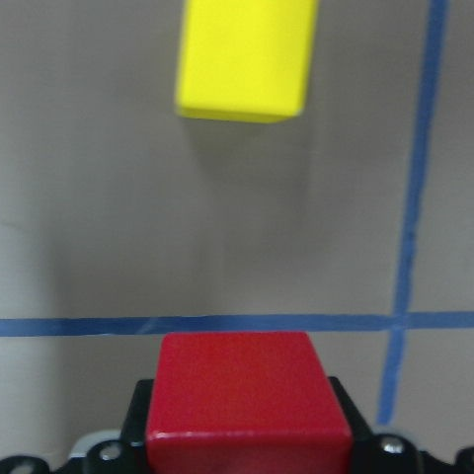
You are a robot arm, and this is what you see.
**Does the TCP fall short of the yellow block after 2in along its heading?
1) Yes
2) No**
2) No

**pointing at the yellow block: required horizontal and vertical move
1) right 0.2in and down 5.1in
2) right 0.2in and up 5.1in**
2) right 0.2in and up 5.1in

